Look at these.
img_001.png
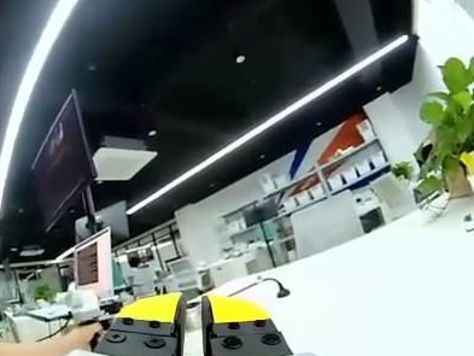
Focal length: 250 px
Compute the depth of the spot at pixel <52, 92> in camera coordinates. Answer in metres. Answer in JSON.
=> {"estimate_m": 2.12}
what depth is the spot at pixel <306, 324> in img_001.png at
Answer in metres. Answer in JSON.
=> {"estimate_m": 0.38}
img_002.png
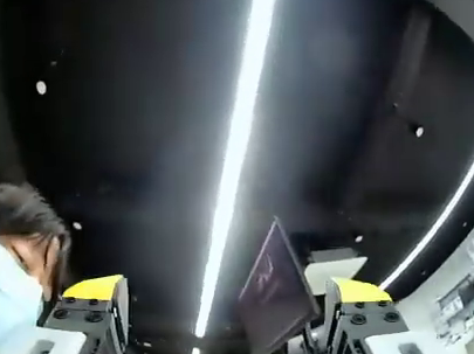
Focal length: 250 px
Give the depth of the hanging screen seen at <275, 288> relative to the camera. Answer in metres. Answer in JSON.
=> {"estimate_m": 0.78}
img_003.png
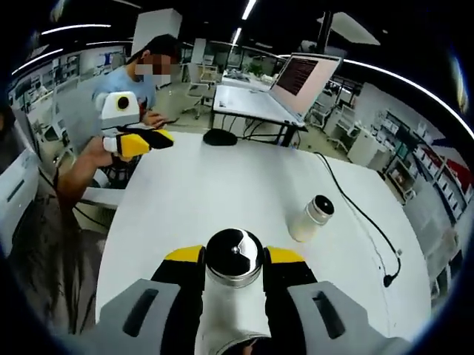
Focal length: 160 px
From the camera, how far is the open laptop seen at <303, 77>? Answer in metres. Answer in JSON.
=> {"estimate_m": 0.41}
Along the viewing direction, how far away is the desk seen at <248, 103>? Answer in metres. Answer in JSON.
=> {"estimate_m": 0.44}
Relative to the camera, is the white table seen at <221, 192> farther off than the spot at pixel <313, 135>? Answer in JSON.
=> {"estimate": false}
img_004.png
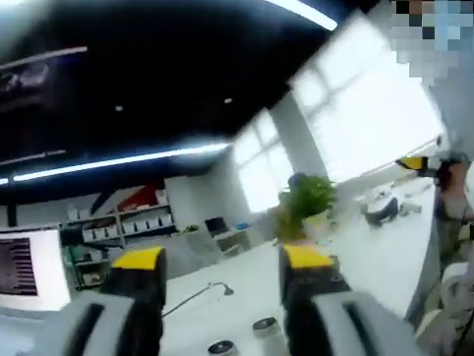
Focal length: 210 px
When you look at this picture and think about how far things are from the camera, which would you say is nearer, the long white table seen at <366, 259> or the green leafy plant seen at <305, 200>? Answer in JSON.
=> {"estimate": "long white table"}
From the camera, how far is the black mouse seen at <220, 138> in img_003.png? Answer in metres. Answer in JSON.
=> {"estimate_m": 0.45}
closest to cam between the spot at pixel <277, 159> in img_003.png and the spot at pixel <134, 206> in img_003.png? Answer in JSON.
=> {"estimate": "spot at pixel <134, 206> in img_003.png"}
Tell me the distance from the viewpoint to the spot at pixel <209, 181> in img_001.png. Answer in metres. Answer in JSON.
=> {"estimate_m": 5.87}
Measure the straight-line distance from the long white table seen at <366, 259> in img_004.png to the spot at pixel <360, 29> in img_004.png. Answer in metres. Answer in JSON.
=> {"estimate_m": 2.69}
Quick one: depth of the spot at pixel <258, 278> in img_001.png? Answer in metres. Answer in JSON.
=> {"estimate_m": 1.13}
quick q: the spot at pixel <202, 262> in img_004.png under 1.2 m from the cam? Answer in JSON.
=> {"estimate": false}
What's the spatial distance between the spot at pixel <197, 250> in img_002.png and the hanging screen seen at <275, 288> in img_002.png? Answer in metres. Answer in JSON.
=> {"estimate_m": 1.86}
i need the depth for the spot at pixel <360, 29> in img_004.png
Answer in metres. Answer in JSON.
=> {"estimate_m": 1.72}
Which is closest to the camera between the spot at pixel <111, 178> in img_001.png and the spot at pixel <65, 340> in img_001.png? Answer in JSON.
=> {"estimate": "spot at pixel <65, 340> in img_001.png"}
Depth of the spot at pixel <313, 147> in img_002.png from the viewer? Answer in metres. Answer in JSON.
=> {"estimate_m": 1.93}
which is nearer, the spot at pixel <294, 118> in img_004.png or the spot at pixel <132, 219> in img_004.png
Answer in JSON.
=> {"estimate": "spot at pixel <294, 118> in img_004.png"}
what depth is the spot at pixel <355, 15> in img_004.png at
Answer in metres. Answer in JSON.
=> {"estimate_m": 1.68}
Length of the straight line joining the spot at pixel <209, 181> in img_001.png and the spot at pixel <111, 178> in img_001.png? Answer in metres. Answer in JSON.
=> {"estimate_m": 2.60}
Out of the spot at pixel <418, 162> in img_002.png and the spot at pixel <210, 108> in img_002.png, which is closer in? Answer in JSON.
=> {"estimate": "spot at pixel <210, 108> in img_002.png"}
